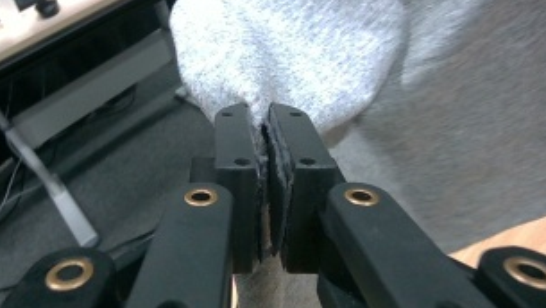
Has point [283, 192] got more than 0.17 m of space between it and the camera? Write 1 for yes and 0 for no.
0

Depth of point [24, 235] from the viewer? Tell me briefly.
Approximately 1.414 m.

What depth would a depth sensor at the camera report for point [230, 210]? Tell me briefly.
Roughly 0.069 m from the viewpoint.

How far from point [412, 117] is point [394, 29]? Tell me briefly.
Straight line: 0.039 m.

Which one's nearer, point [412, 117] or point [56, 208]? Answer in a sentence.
The closer one is point [412, 117].

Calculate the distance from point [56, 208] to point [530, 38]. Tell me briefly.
~1.672 m

